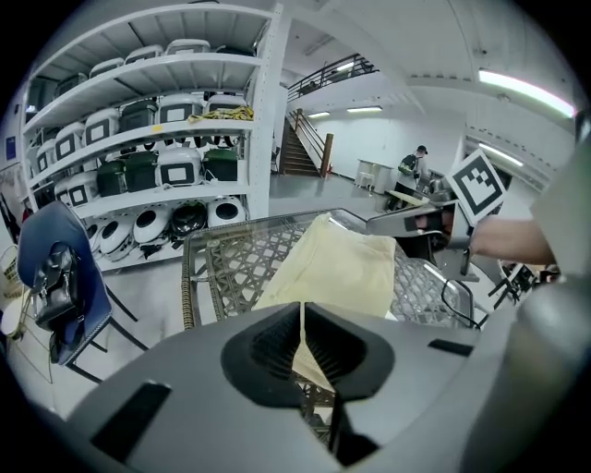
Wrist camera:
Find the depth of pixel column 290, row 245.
37cm
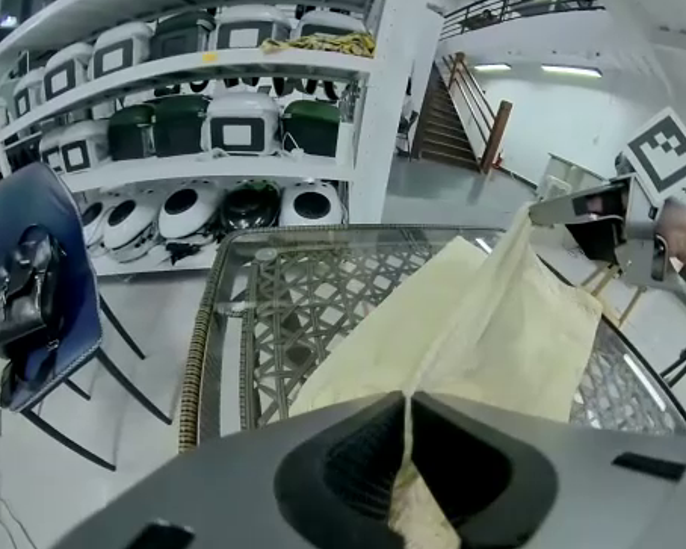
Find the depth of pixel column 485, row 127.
319cm
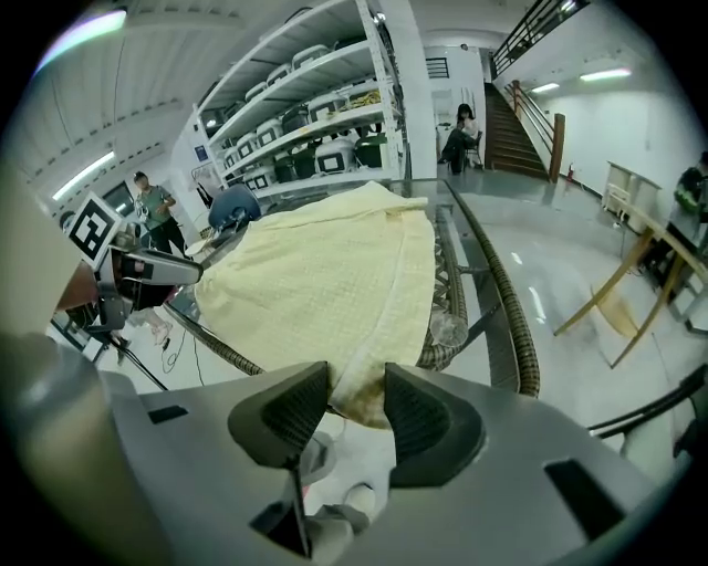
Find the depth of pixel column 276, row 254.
26cm
